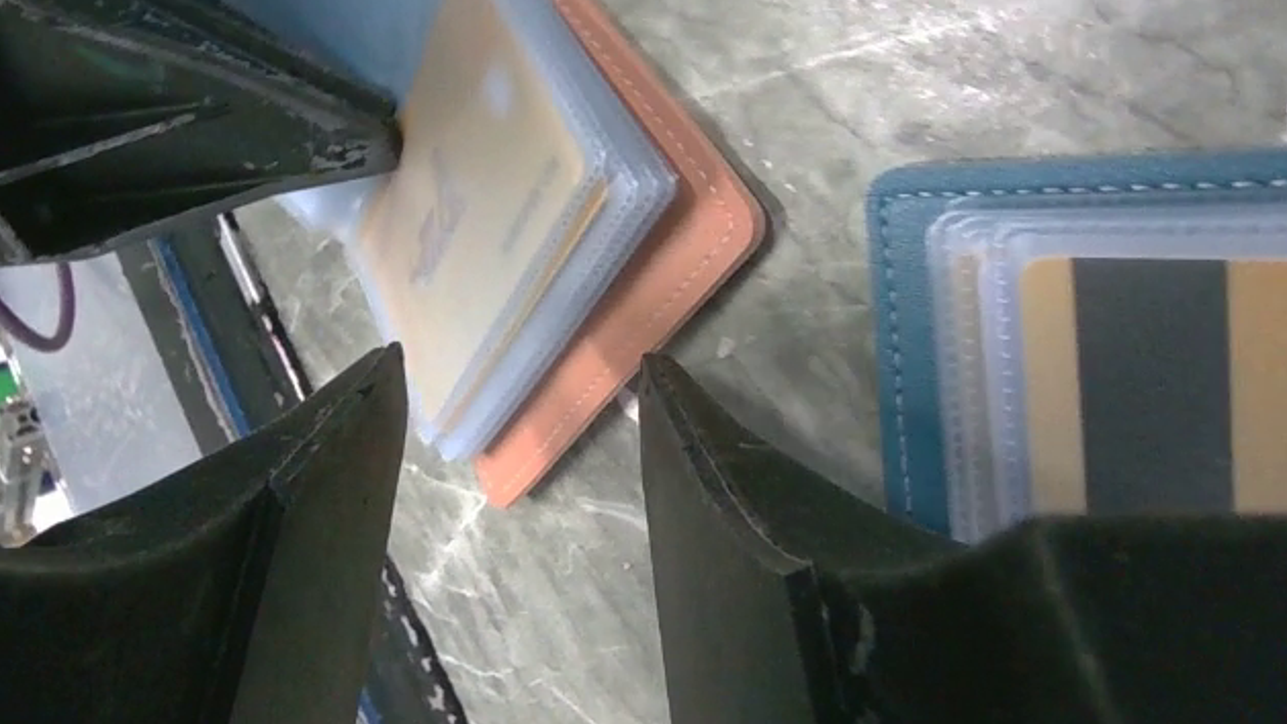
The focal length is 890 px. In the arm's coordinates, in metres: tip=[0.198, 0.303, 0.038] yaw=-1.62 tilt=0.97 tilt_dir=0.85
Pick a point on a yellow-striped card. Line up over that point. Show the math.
Yellow-striped card: at (1224, 385)
Going straight down, the gripper lands at: (612, 333)
Error right in the picture ~ 0.092 m
Error up in the picture ~ 0.028 m (measured in the arm's xy plane; from this camera angle, the point appears below the landing spot)
Picture right, in the arm's axes = (cos(yaw), sin(yaw)) = (cos(-1.62), sin(-1.62)) = (-0.049, -0.999)
Picture up, in the arm's axes = (-sin(yaw), cos(yaw)) = (0.999, -0.049)
Move = error right * picture right + error up * picture up = 0.092 * (-0.049, -0.999) + 0.028 * (0.999, -0.049) = (0.023, -0.093) m
New position = tip + move = (0.198, 0.303) + (0.023, -0.093) = (0.221, 0.210) m
Length of the move = sqrt(0.023**2 + (-0.093)**2) = 0.096 m
Lined up before moving (within 0.02 m)? 0.096 >= 0.02, so no
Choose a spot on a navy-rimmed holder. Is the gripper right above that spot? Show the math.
Navy-rimmed holder: at (907, 365)
Going straight down, the gripper lands at: (612, 333)
Error right in the picture ~ 0.055 m
Error up in the picture ~ 0.014 m (measured in the arm's xy plane; from this camera angle, the point appears below the landing spot)
Picture right, in the arm's axes = (cos(yaw), sin(yaw)) = (cos(-1.62), sin(-1.62)) = (-0.049, -0.999)
Picture up, in the arm's axes = (-sin(yaw), cos(yaw)) = (0.999, -0.049)
Move = error right * picture right + error up * picture up = 0.055 * (-0.049, -0.999) + 0.014 * (0.999, -0.049) = (0.011, -0.056) m
New position = tip + move = (0.198, 0.303) + (0.011, -0.056) = (0.209, 0.247) m
Length of the move = sqrt(0.011**2 + (-0.056)**2) = 0.057 m
Lined up (within 0.02 m)? 0.057 >= 0.02, so no
